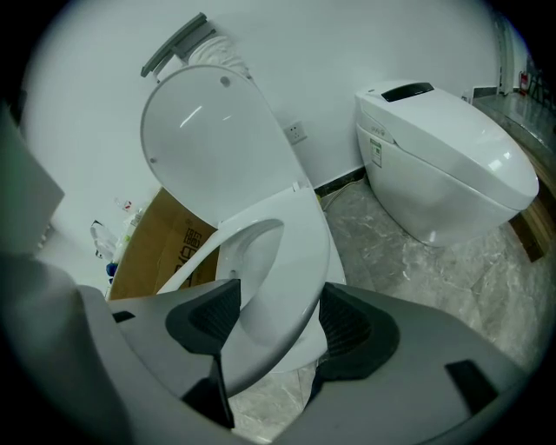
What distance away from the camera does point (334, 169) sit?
0.694 meters

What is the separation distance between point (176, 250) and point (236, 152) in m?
0.446

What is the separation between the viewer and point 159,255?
1.198ft

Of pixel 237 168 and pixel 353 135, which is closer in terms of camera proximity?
pixel 237 168

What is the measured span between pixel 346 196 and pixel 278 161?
612 mm

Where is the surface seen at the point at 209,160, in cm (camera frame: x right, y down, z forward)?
(-16.9, -14.3, 28.3)

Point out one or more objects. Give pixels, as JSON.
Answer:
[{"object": "seat", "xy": [295, 253]}]

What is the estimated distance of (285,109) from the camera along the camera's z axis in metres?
0.450

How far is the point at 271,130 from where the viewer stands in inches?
9.60

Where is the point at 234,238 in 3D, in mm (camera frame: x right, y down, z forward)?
(-132, 59, 380)

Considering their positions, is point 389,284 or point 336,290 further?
point 389,284

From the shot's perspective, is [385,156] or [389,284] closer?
[385,156]

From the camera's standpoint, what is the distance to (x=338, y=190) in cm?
79.4

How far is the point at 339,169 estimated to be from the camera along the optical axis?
27.39 inches

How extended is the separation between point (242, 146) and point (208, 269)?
0.529 metres

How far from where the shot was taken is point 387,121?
0.254 metres

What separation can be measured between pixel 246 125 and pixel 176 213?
0.494 metres

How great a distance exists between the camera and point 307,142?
0.566 m
